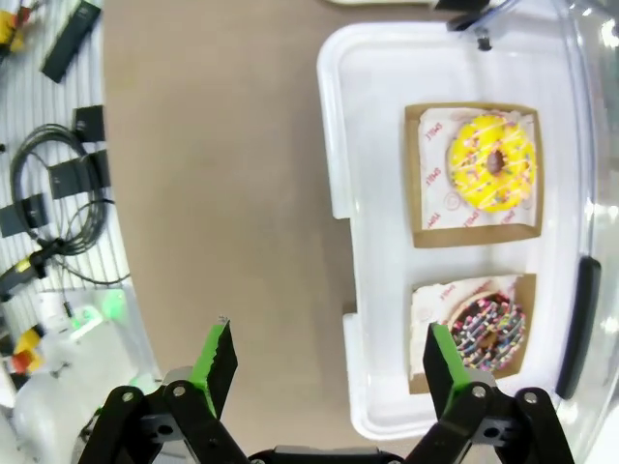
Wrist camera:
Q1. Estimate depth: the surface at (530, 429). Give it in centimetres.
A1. 7.4

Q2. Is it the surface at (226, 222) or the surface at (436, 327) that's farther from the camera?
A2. surface at (226, 222)

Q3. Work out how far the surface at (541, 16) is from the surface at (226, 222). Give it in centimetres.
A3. 41.1

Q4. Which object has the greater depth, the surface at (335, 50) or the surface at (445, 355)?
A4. surface at (335, 50)

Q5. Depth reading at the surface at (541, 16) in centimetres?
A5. 26.3

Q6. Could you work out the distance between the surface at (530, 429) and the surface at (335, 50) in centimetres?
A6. 30.9

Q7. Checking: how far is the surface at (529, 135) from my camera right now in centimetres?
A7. 28.5

